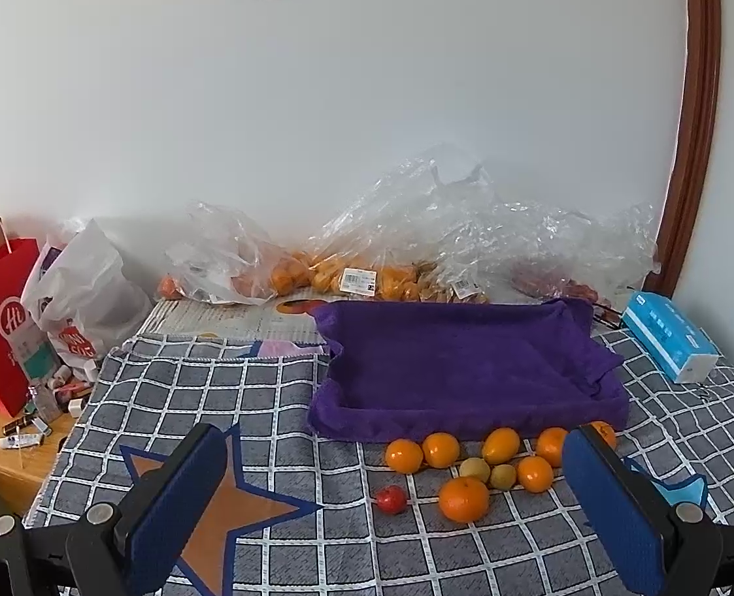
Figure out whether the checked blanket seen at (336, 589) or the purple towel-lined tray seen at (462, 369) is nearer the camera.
the checked blanket
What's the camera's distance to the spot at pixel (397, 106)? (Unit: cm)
58.4cm
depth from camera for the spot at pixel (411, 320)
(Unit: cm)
53.1cm
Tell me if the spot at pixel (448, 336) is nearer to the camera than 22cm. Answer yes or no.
no
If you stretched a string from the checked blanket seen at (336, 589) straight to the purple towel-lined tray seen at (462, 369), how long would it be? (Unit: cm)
29.8cm
